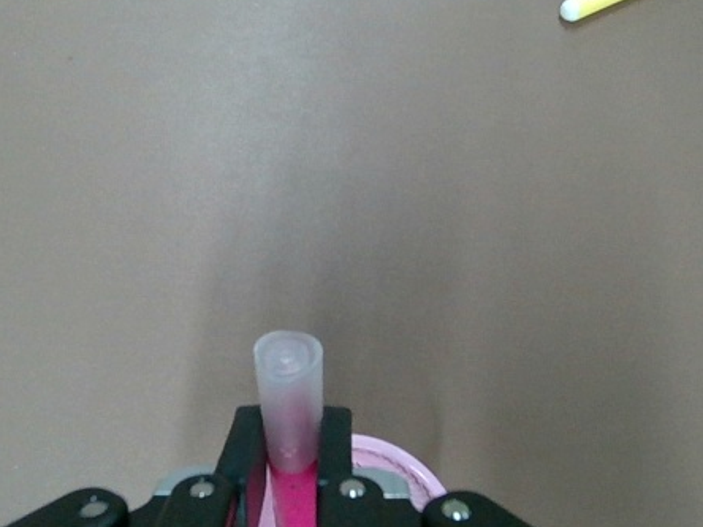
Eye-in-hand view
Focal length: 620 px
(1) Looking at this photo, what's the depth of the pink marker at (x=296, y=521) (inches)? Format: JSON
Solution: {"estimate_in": 6.6}
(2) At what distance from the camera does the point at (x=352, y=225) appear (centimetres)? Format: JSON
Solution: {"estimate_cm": 36.0}
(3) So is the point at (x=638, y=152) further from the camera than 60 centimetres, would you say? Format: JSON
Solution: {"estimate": false}
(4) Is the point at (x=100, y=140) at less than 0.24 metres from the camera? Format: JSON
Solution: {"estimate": false}
